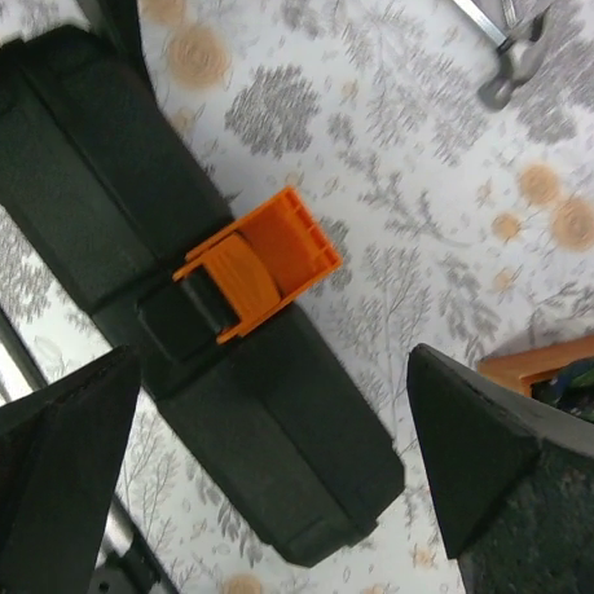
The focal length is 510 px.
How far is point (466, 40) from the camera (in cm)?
34.5
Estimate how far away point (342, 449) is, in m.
0.199
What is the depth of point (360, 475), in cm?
20.3
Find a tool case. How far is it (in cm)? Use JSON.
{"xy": [65, 135], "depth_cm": 17.3}
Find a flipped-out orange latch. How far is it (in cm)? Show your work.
Pixel: (268, 256)
Endpoints: (228, 226), (284, 305)
Span in pixels = sqrt((284 - 228)^2 + (305 - 226)^2) = 97 px
Actual span ≈ 3.5 cm
Depth = focal length * actual span / span in pixels = 510 * 3.5 / 97 = 18.4 cm
